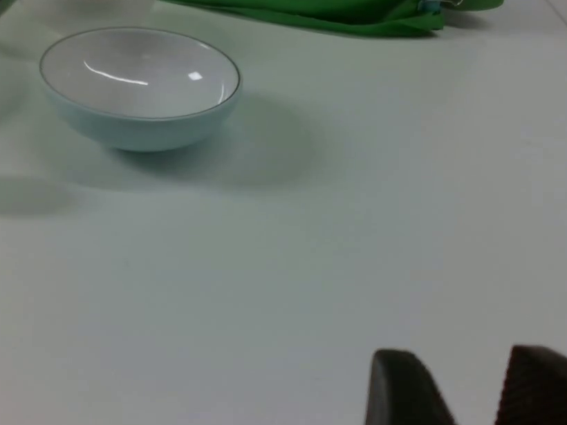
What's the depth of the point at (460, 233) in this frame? It's about 379 millimetres away.
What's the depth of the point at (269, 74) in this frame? It's about 513 millimetres away.
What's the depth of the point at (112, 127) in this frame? It's about 352 millimetres away.
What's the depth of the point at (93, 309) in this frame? It's about 286 millimetres away.
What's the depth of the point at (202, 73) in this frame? It's about 451 millimetres away.
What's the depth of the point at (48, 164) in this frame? It's about 369 millimetres away.
